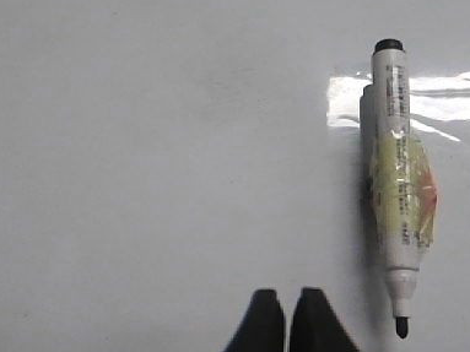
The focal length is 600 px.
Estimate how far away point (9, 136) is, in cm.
28.3
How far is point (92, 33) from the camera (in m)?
0.305
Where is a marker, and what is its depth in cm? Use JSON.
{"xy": [403, 184], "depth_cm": 25.2}
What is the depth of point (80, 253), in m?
0.263
